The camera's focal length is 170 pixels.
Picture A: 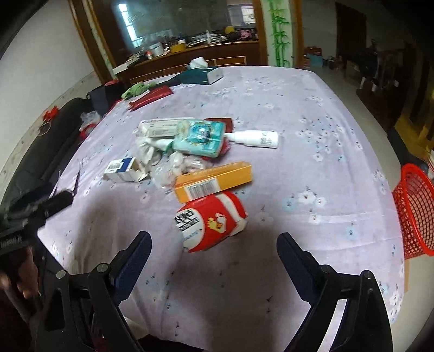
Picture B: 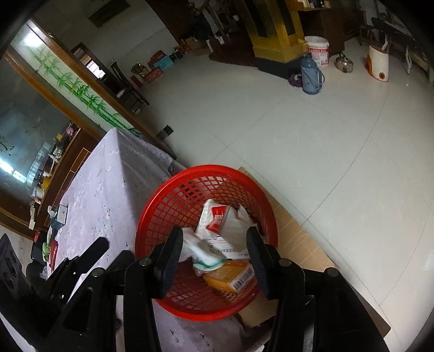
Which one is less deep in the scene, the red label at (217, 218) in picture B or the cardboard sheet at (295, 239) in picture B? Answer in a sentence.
The red label at (217, 218) in picture B and the cardboard sheet at (295, 239) in picture B differ in depth, and the closer of them is the red label.
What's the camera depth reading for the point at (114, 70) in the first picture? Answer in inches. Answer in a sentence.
Looking through the camera, the point at (114, 70) in the first picture is about 39.3 inches away.
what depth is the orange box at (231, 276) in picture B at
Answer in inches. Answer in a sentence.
In camera coordinates, the orange box at (231, 276) in picture B has a depth of 8.2 inches.
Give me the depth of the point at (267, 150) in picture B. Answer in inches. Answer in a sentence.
The point at (267, 150) in picture B has a depth from the camera of 44.0 inches.
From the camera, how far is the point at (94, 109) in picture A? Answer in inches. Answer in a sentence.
The camera's distance to the point at (94, 109) in picture A comes out to 41.5 inches.
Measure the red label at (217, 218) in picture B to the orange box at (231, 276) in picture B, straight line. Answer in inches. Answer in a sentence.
The estimated distance from the orange box at (231, 276) in picture B to the red label at (217, 218) in picture B is 3.5 inches.
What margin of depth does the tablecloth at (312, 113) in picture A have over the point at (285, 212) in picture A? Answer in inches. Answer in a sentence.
The depth of the tablecloth at (312, 113) in picture A minus the depth of the point at (285, 212) in picture A comes out to 4.6 inches.
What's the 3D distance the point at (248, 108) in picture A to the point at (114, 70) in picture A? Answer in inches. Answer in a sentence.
The point at (114, 70) in picture A lies at a distance from the point at (248, 108) in picture A of about 55.3 inches.
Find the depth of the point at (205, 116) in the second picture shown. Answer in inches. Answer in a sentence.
Seen from the camera, the point at (205, 116) in the second picture shown lies at a depth of 62.1 inches.
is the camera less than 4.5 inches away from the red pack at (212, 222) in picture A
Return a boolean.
false
